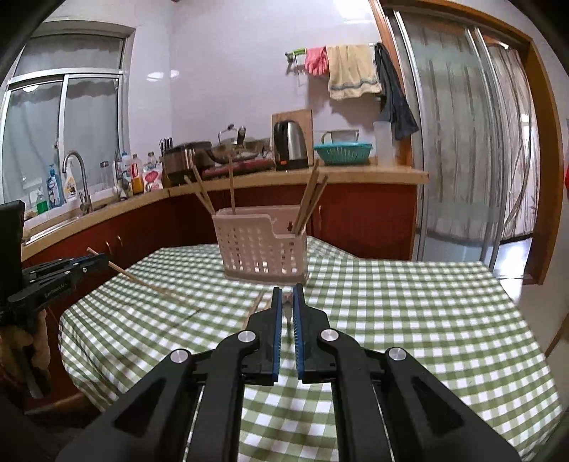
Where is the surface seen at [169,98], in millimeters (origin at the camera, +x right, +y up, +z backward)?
(-1025, 1234, -1407)

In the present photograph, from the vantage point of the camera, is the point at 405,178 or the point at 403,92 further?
the point at 403,92

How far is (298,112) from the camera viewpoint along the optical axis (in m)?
1.143

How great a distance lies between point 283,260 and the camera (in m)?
0.412

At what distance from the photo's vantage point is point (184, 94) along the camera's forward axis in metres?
1.361

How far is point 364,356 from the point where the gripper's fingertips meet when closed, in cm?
7.2

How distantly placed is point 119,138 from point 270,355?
6.174 ft

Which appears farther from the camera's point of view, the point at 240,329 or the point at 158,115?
the point at 158,115

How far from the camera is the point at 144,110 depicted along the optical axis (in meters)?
1.217

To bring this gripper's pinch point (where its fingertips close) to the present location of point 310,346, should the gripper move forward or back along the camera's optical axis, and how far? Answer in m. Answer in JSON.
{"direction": "back", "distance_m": 0.057}

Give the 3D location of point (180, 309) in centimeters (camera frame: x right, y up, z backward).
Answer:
(-20.6, -13.6, -37.6)

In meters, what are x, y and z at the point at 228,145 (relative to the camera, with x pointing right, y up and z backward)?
(-0.282, 0.462, -0.971)

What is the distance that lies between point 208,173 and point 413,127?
1.110 meters

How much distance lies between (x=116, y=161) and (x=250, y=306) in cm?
137.6

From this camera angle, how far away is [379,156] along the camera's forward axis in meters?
0.910

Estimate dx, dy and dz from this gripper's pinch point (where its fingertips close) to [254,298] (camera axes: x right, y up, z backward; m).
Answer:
(-0.061, -0.075, -0.273)

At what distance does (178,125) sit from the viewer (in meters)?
1.483

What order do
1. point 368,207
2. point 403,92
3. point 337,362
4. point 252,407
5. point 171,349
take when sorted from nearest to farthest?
point 337,362, point 252,407, point 171,349, point 368,207, point 403,92

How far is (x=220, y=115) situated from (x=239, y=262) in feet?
4.407

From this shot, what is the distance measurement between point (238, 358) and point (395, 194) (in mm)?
719

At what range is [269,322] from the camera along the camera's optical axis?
3.45 inches

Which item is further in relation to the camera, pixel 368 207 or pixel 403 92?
pixel 403 92

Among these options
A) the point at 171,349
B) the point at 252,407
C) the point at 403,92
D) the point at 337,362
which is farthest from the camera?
the point at 403,92

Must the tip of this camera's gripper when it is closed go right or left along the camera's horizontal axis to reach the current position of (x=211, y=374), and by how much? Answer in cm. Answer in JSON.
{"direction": "left", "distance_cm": 2.4}

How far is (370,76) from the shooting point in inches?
33.40

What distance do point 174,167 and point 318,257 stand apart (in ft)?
3.253

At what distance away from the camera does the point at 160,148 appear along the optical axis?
1178mm
